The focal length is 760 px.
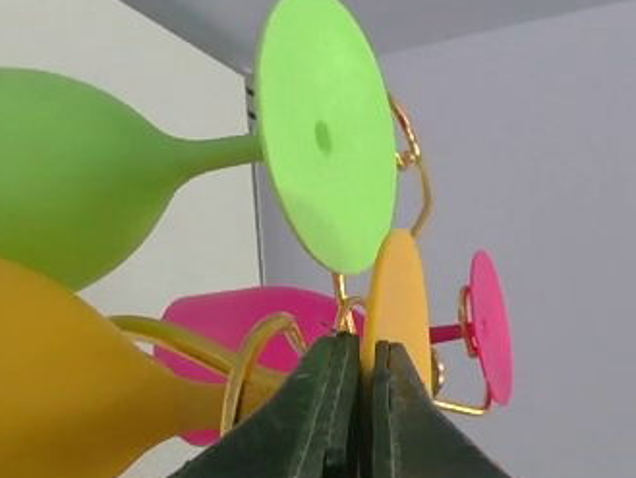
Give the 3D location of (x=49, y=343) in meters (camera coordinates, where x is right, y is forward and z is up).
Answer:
(-0.060, 0.176, -0.024)

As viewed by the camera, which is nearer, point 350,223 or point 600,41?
point 350,223

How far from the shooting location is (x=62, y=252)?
223mm

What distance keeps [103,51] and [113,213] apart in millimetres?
490

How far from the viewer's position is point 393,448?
0.290 ft

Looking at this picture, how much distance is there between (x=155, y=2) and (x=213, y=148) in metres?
0.59

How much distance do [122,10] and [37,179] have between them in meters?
0.54

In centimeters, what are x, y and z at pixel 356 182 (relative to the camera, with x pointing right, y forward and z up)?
(1.1, 21.4, 1.6)

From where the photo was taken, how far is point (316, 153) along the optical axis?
197mm

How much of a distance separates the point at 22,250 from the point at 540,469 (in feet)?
2.35

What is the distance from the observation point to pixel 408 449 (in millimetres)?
87

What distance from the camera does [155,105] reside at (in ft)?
2.40

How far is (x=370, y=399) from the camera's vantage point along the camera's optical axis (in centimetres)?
11.3

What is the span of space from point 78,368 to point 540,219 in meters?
0.72

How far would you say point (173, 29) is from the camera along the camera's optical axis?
0.79m

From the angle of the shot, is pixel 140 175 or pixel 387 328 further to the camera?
pixel 140 175

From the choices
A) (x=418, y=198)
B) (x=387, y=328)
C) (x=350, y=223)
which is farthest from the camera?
(x=418, y=198)

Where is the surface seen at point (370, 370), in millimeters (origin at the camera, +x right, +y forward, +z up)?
(9, 125, -22)

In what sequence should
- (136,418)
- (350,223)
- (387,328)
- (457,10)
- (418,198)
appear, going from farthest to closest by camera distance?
1. (418,198)
2. (457,10)
3. (350,223)
4. (136,418)
5. (387,328)

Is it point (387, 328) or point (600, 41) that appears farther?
point (600, 41)

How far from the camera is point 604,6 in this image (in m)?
0.81

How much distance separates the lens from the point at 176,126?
0.76m

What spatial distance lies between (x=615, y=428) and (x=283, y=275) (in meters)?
0.42
